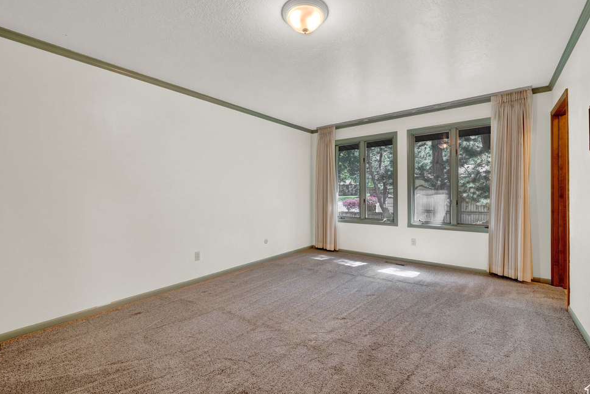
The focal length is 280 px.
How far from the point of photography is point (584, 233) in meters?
2.21

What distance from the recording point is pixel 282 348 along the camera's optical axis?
2.19 meters

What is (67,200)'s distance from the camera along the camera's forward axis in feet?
8.85

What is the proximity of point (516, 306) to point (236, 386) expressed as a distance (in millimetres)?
2950

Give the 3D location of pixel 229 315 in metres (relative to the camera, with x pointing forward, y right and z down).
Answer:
(2.82, -0.66, 1.18)

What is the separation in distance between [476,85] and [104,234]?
477cm

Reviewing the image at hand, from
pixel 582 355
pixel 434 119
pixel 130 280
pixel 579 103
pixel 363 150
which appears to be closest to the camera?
pixel 582 355

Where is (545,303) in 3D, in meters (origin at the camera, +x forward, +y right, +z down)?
(2.99, 2.70, 1.14)

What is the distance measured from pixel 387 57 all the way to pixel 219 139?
2488 millimetres

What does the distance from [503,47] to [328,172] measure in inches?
134

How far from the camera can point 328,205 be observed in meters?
5.65

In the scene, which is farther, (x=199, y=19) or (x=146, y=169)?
(x=146, y=169)

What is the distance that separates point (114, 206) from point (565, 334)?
4.38 metres

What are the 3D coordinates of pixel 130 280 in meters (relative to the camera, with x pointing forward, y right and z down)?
(3.15, -1.83, 0.94)

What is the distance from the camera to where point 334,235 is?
5.62 meters

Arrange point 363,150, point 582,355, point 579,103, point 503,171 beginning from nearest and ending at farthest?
point 582,355 < point 579,103 < point 503,171 < point 363,150

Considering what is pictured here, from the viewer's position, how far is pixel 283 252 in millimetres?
5296

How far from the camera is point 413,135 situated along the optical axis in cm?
481

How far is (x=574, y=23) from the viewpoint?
7.51ft

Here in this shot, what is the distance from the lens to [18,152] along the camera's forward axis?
243 centimetres

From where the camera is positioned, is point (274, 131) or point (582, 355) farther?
point (274, 131)

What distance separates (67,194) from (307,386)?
272cm

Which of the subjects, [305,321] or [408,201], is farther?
[408,201]
